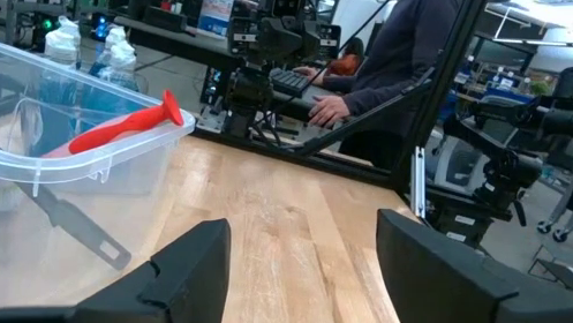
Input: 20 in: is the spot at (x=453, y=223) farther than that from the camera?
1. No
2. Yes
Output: 2. Yes
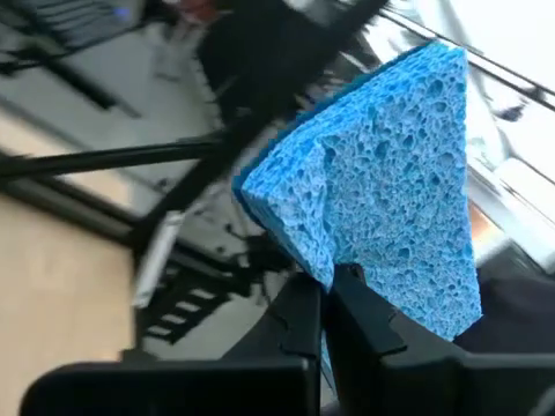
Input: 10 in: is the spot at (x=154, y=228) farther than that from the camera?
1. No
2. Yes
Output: 2. Yes
